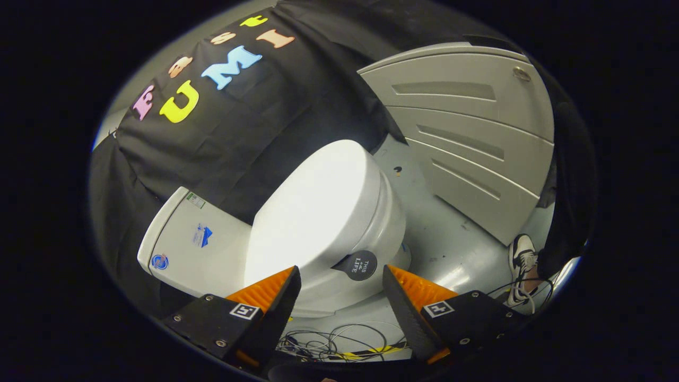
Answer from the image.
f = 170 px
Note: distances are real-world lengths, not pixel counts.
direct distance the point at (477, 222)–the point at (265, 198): 108.2 centimeters
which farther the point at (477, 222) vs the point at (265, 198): the point at (265, 198)
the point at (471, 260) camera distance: 40.1 centimeters
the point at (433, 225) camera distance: 55.1 centimeters
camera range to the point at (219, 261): 29.6 centimeters
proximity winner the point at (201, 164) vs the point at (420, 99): the point at (420, 99)
